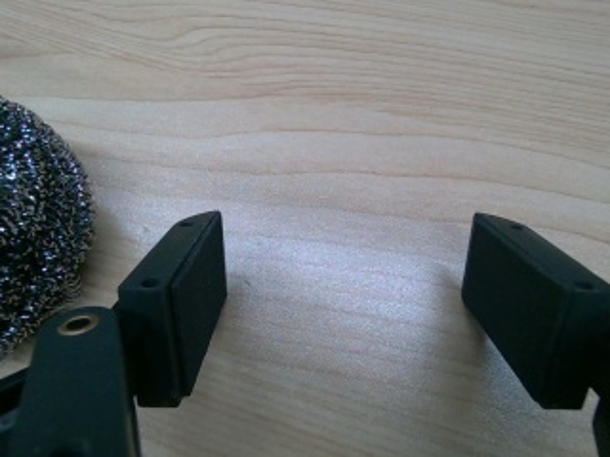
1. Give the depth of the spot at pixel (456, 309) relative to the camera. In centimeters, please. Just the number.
10.5
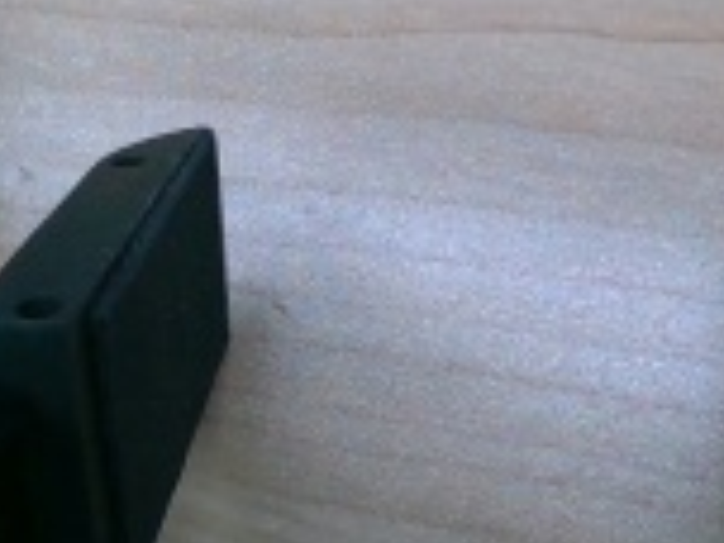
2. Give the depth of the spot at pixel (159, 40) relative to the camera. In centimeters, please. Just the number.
12.4
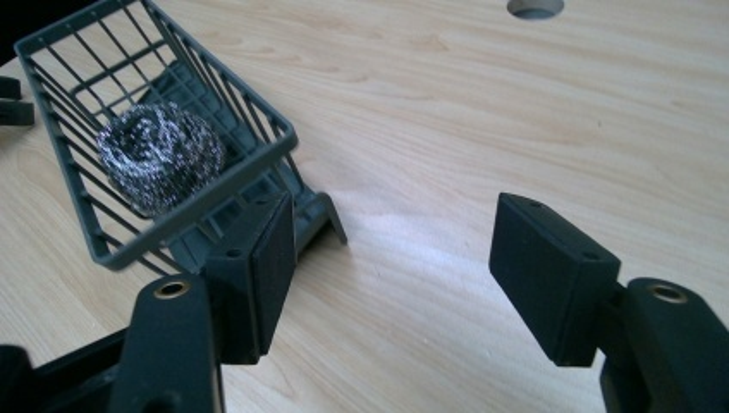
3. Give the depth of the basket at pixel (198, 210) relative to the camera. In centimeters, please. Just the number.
14.6
